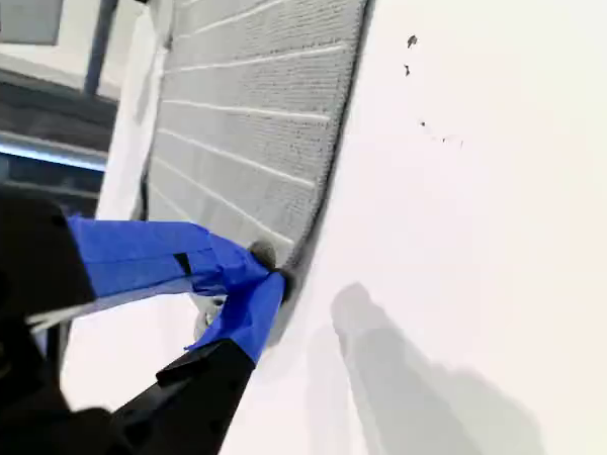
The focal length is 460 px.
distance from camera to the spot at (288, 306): 0.189 m.
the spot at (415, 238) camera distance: 0.133 m.
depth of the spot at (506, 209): 0.110 m.
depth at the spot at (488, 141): 0.117 m.
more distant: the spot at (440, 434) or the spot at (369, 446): The spot at (369, 446).
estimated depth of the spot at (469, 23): 0.128 m.
